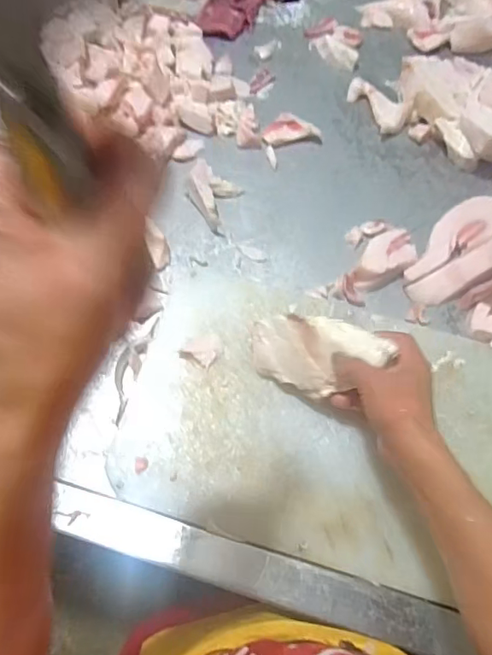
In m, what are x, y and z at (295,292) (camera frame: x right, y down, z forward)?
(0.061, -0.043, 0.656)

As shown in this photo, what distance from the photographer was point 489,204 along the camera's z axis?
0.686 m

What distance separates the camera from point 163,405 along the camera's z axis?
58.4 cm

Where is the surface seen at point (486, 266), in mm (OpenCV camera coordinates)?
(285, -70, 625)

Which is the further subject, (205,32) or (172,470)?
(205,32)

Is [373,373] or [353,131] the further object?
[353,131]

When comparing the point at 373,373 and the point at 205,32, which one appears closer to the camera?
the point at 373,373

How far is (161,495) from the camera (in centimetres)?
54.1

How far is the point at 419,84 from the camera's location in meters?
0.741

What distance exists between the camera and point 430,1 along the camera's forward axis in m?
0.832

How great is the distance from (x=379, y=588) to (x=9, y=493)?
16.96 inches

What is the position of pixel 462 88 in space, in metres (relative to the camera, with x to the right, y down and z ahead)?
(0.294, -0.323, 0.734)

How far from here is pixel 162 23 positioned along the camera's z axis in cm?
81.0

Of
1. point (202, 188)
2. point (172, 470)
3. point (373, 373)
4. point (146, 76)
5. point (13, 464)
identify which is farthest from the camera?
point (146, 76)

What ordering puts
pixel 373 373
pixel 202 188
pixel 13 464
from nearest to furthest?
pixel 13 464
pixel 373 373
pixel 202 188

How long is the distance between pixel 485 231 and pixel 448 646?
0.484 meters

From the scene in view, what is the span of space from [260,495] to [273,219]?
0.361m

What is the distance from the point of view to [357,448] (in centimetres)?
56.9

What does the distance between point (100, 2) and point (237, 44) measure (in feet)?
0.781

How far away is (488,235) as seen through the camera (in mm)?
671

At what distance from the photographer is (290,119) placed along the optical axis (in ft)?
2.429

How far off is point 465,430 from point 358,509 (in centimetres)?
15.3

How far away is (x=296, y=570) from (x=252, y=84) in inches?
26.22
